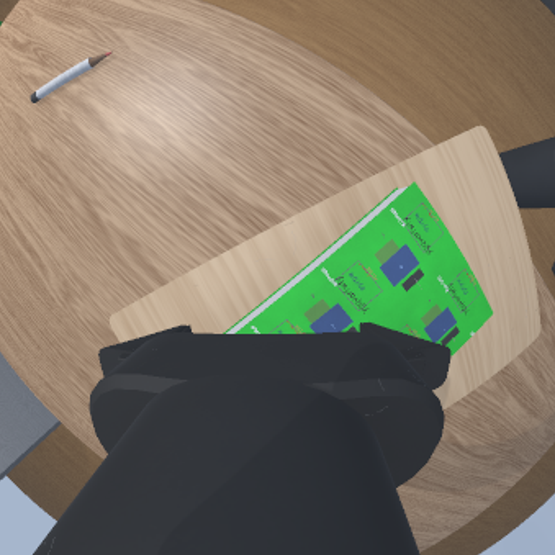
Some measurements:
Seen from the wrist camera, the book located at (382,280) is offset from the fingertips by 7.5 cm right.
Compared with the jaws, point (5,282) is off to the left.
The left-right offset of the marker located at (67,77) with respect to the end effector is 23.9 cm left.
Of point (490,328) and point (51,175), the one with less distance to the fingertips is point (490,328).
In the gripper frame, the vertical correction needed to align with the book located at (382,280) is 2.3 cm up.
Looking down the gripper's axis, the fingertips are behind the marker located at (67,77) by 6.4 cm.
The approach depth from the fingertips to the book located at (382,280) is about 3.9 cm.
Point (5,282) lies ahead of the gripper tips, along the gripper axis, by 7.6 cm.
